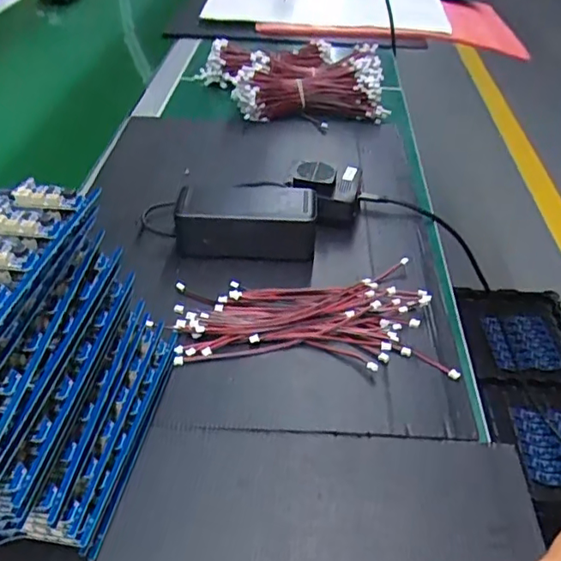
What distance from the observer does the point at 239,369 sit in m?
0.42

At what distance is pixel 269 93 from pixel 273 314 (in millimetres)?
379

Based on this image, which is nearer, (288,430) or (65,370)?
(65,370)

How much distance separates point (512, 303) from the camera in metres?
1.27

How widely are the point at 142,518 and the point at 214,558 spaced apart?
0.05 meters

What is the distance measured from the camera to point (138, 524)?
32.7 centimetres

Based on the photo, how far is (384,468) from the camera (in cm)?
36.3

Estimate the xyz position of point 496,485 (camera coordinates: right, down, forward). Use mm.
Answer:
(136, 129, 351)

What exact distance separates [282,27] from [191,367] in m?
0.72

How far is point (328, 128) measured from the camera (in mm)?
692

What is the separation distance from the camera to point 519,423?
106.7 cm

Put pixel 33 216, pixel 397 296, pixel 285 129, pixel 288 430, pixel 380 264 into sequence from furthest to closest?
pixel 285 129 > pixel 380 264 > pixel 397 296 > pixel 288 430 > pixel 33 216

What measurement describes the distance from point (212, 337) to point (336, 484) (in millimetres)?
151

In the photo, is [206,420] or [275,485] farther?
[206,420]

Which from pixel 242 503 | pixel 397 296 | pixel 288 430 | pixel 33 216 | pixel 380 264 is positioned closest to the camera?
pixel 33 216

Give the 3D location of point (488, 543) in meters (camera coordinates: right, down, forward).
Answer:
(0.120, 0.152, 0.323)

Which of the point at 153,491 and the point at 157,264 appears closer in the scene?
the point at 153,491

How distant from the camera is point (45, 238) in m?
0.29

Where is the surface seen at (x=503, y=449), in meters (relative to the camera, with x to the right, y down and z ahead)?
(0.148, 0.112, 0.370)

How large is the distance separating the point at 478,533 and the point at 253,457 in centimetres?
14.3

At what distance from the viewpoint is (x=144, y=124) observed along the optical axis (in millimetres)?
664

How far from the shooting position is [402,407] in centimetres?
39.8

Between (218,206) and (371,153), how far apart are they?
266mm
